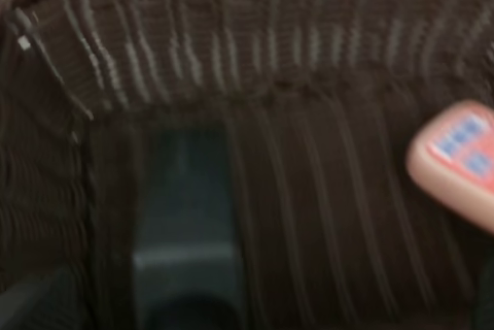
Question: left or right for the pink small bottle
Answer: To grasp the pink small bottle, the jaws have to slide right.

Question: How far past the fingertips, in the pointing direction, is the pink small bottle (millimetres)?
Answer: Projected onto the approach axis, the distance from the fingertips to the pink small bottle comes to 158 mm.

